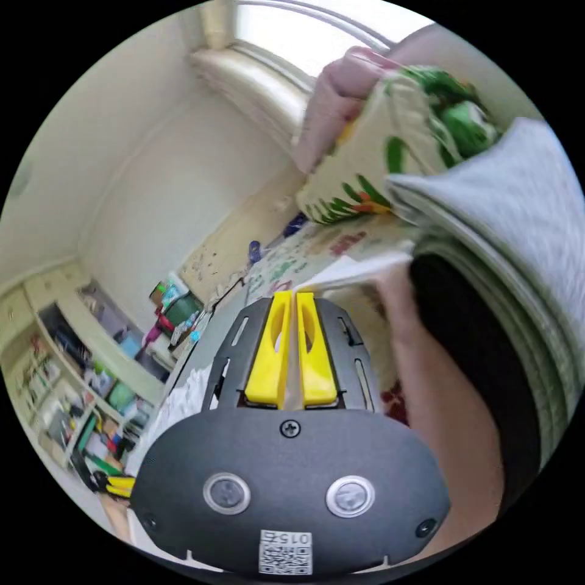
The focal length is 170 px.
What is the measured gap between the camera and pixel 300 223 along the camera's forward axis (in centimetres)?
161.6

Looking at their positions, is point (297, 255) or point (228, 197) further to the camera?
point (228, 197)

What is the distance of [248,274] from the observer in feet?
5.43

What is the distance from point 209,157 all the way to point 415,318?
266.7 cm

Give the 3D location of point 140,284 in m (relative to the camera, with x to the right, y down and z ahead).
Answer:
(-2.330, -0.185, 2.027)

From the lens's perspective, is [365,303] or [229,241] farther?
[229,241]

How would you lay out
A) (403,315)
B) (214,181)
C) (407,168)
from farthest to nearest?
(214,181) > (407,168) > (403,315)

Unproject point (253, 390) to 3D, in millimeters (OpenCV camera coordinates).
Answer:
(-15, 36, 60)

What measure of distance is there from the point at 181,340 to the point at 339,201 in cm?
204.7

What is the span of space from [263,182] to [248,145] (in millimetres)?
588

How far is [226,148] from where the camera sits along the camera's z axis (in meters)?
1.65

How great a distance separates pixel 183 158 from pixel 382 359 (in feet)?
9.44

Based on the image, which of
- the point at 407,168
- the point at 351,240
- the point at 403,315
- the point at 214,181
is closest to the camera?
the point at 403,315

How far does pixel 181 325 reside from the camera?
5.900 feet

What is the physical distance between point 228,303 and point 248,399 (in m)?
1.23

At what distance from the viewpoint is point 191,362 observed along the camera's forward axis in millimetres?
744

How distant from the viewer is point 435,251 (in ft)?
0.29

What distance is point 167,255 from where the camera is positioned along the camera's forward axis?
1987 mm

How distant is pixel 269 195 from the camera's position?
192.1cm

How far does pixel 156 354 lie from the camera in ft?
6.28

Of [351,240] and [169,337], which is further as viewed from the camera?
[169,337]

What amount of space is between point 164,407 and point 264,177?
2.36m

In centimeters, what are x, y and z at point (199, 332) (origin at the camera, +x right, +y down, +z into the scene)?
(-78.7, 29.6, 131.5)
